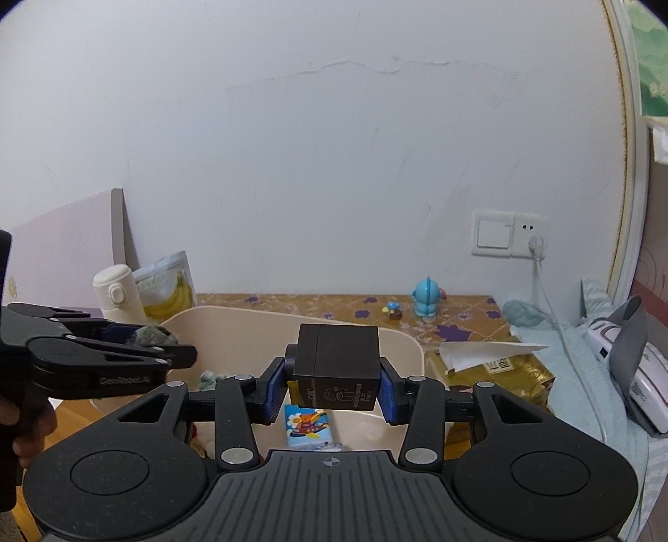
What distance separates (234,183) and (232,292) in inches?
9.59

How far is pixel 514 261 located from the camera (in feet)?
1.81

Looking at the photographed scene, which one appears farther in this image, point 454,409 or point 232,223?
point 232,223

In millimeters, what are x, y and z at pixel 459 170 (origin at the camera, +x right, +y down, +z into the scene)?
(233, -223, 499)

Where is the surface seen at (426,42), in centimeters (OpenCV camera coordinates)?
(17.0, -44.4, 40.0)

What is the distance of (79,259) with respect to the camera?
62.2cm

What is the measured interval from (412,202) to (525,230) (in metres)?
0.24

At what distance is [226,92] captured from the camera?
0.49 metres

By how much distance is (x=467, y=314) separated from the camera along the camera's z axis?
1.732ft

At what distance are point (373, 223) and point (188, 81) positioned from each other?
48.6cm

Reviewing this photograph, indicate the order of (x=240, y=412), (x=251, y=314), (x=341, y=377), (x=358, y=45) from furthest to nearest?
(x=358, y=45) > (x=251, y=314) > (x=341, y=377) > (x=240, y=412)

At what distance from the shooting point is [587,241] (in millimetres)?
498

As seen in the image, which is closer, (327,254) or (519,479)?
(519,479)

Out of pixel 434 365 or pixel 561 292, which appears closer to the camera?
pixel 434 365

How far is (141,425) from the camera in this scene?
0.06 meters

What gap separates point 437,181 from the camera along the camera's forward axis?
0.52m

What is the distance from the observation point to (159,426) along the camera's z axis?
0.06m

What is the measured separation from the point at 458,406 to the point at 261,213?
567 millimetres

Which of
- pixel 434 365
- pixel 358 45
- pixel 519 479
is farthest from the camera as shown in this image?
pixel 358 45

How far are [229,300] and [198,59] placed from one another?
52.6cm

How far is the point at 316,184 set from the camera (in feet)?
1.81

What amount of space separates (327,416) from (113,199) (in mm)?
670

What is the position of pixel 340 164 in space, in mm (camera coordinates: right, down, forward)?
(18, -232, 528)
